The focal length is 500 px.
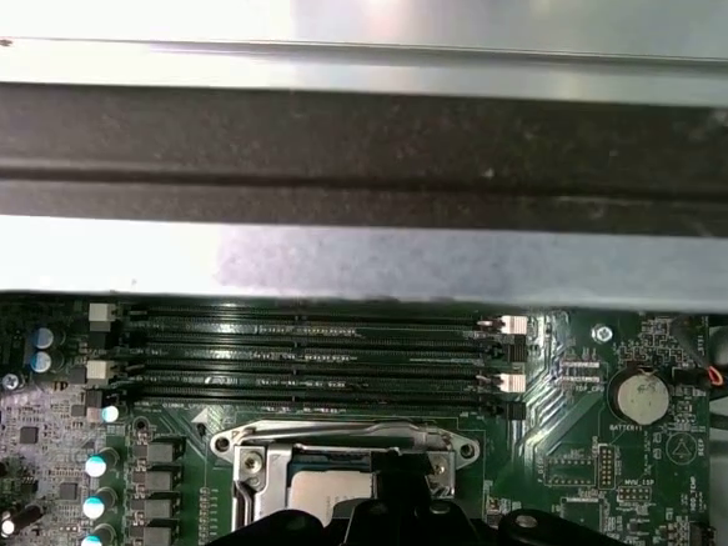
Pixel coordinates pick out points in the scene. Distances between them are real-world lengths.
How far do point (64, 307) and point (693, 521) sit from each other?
25.9cm

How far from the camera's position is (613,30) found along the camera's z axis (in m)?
0.22

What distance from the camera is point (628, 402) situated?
0.604 ft

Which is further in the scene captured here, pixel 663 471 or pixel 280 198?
pixel 663 471

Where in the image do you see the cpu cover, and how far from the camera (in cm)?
(345, 441), 18.6 cm

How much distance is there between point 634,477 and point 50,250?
0.21 meters

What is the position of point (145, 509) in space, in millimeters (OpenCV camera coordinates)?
(-81, 87, 180)

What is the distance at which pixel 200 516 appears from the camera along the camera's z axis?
0.19 m

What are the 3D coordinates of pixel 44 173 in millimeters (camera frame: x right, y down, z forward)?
(-28, -9, 44)

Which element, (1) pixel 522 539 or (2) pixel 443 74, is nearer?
(1) pixel 522 539

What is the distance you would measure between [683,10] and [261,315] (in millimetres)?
231

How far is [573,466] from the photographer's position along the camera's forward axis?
0.618 feet

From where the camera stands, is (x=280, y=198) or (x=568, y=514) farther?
(x=568, y=514)

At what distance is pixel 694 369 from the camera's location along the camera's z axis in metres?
0.19

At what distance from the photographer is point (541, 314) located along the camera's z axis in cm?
19.2

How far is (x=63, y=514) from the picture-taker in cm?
18.7

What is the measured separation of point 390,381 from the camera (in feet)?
0.62

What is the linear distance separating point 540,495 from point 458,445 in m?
0.04
